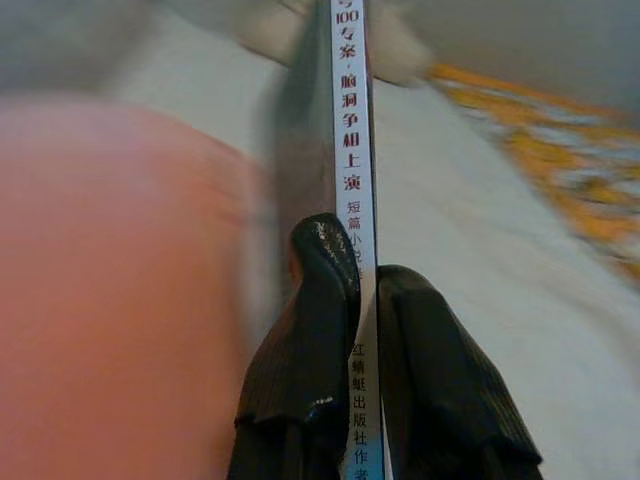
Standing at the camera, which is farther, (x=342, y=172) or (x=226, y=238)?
(x=226, y=238)

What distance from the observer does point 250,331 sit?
0.224 meters

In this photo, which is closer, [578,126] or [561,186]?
[561,186]

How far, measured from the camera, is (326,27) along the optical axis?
0.105 meters

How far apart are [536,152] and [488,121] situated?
0.141 metres

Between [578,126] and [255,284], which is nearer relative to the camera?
[255,284]

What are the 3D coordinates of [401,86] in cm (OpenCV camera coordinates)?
(19.6, -38.9, 102.1)

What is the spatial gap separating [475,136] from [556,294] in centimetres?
46.6

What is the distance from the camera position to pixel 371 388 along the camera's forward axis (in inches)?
3.37

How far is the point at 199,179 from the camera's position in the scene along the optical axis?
283 millimetres

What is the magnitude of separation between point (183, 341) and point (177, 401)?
0.028 metres

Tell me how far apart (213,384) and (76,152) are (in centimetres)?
17.6

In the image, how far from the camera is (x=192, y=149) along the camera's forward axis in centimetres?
31.0

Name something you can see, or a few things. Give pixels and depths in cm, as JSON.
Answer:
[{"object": "orange patterned cloth", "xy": [559, 159], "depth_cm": 82.6}]

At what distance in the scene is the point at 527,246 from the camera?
1.820 feet

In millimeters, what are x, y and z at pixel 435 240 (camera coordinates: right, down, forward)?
(145, -1, 526)

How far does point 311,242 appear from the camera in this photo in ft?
0.302

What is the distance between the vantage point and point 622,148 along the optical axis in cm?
94.2
